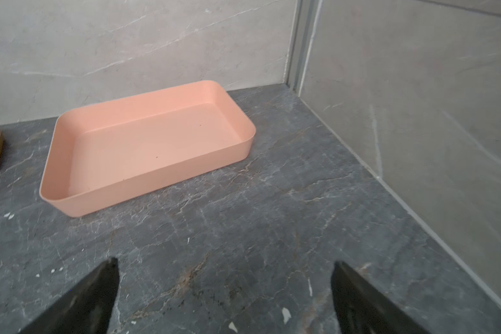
The side-to-side move that centers the gripper on the shallow salmon-pink plastic storage box at (128, 146) is 17.0cm to the left.
The gripper's remaining advance to be level with the shallow salmon-pink plastic storage box at (128, 146) is 26.1cm.
